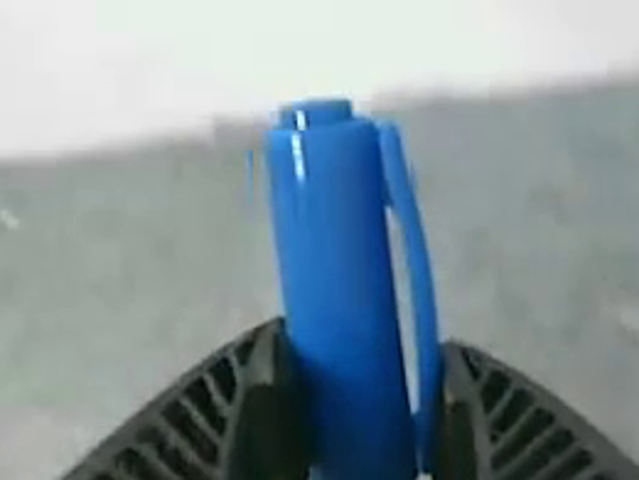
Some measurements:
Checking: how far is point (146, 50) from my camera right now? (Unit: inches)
20.7 in

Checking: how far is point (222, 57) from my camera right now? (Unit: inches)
20.1 in

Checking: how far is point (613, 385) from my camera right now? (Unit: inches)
13.2 in

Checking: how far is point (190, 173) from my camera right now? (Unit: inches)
21.2 in

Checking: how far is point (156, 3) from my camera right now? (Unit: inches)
19.7 in

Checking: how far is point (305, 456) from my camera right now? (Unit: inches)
5.0 in

